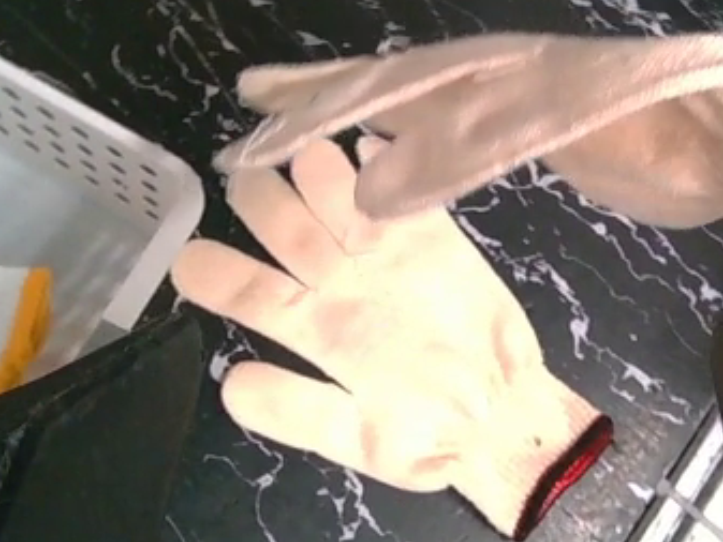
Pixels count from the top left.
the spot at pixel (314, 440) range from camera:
0.382 m
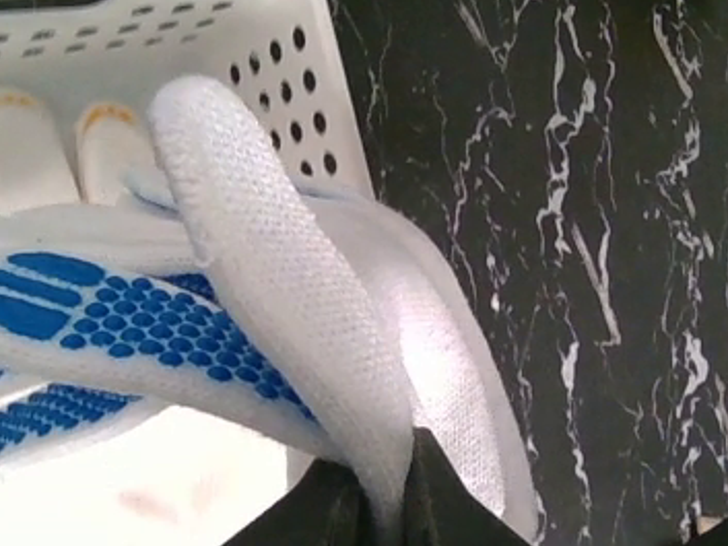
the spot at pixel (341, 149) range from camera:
0.288 m
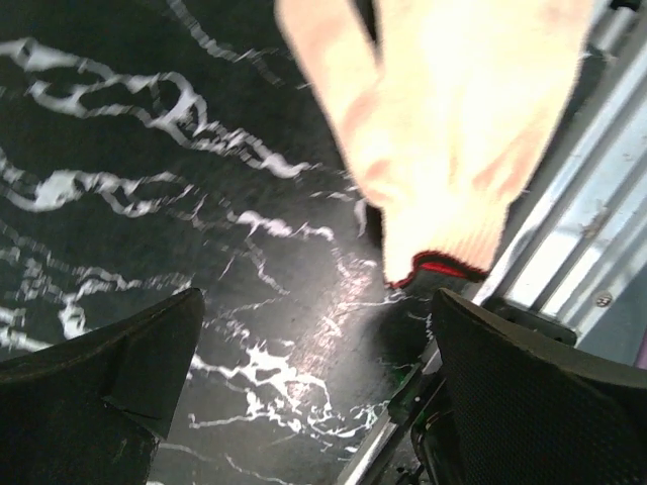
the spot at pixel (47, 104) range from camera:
0.186 m
